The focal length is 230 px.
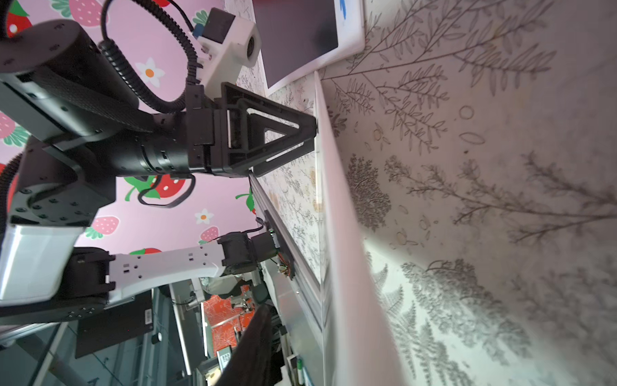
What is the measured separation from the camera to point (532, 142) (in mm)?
86

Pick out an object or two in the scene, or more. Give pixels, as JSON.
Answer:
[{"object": "orange patterned panel", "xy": [224, 308]}]

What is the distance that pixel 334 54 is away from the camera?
0.171 m

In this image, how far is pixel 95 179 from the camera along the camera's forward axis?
0.661 feet

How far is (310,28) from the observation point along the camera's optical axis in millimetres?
188

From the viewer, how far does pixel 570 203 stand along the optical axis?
0.081 metres

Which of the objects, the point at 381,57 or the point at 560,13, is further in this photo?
the point at 381,57

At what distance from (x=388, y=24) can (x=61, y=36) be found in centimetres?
20.3

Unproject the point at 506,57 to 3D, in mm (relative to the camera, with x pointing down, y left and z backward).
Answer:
(-46, -71, -85)

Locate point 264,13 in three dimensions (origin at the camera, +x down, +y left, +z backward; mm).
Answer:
(-191, 50, -259)

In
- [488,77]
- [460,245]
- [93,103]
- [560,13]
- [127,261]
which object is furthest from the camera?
[127,261]

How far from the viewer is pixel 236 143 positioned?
17.7 cm

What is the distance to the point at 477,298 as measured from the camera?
125mm

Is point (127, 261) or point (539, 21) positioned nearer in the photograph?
point (539, 21)

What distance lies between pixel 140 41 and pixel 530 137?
733 millimetres

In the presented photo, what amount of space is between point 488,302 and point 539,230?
0.156 feet

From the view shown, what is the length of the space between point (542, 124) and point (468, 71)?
0.107 ft

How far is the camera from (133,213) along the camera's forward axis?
68.0 cm
